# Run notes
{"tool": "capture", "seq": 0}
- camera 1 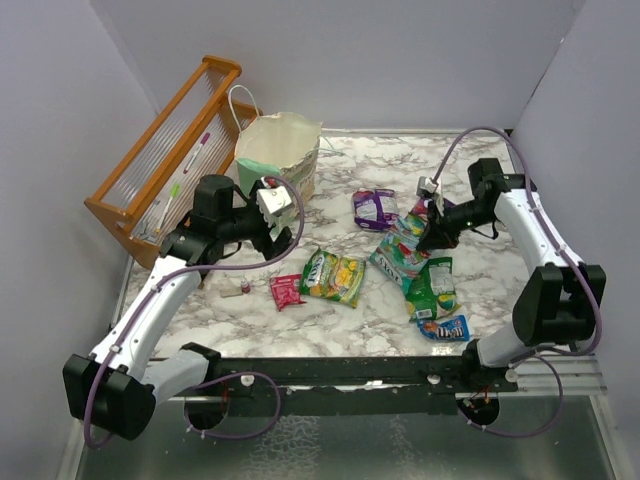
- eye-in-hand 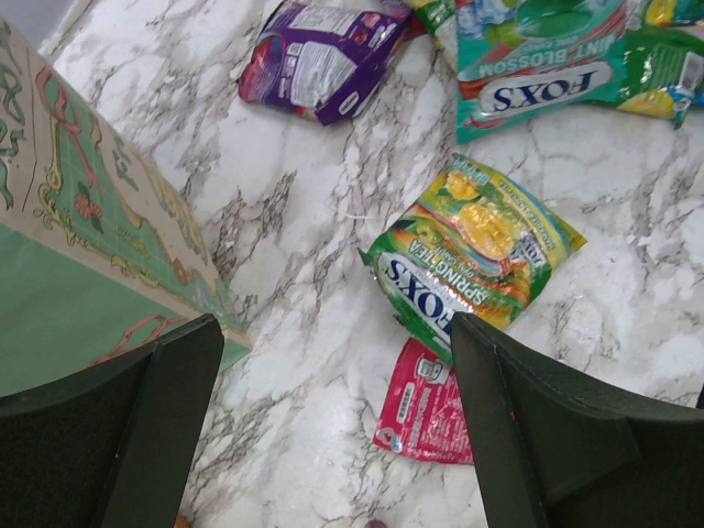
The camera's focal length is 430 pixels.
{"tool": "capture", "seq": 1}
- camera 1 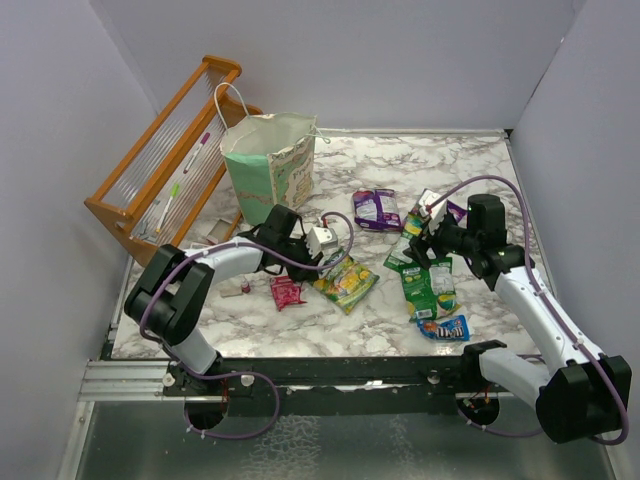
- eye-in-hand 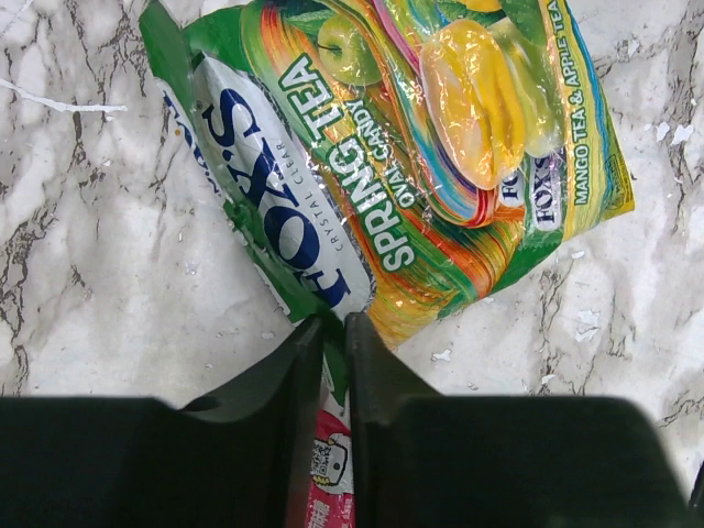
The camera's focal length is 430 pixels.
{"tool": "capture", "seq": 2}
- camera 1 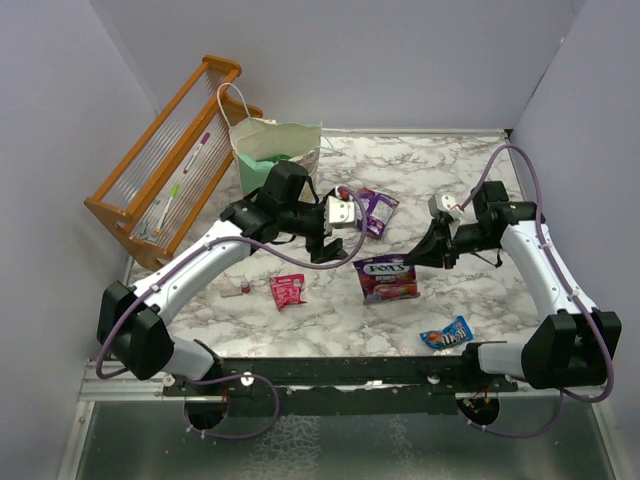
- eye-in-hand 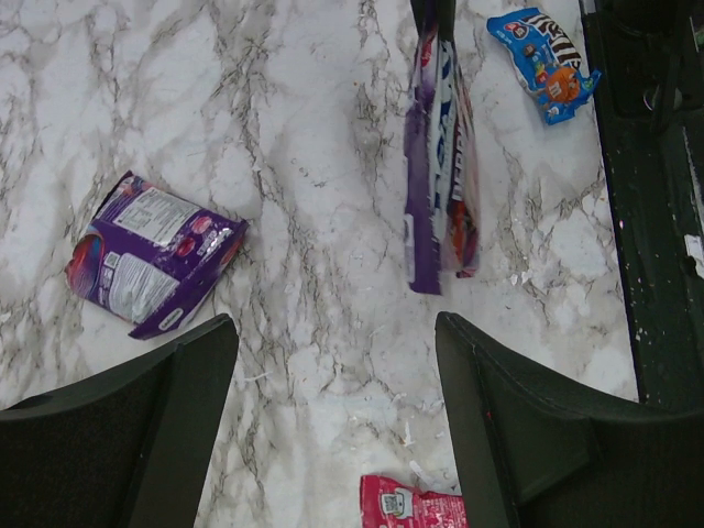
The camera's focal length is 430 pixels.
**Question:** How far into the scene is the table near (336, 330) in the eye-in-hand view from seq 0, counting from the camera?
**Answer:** 36.7 cm

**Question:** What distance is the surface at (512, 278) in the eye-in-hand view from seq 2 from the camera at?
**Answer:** 35.6 cm

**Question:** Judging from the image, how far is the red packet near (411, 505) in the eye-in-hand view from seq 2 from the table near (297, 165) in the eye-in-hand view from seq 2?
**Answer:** 30.1 cm

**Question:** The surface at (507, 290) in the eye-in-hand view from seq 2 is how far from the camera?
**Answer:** 35.4 cm

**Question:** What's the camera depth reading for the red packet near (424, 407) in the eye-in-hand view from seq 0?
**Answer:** 33.0 cm

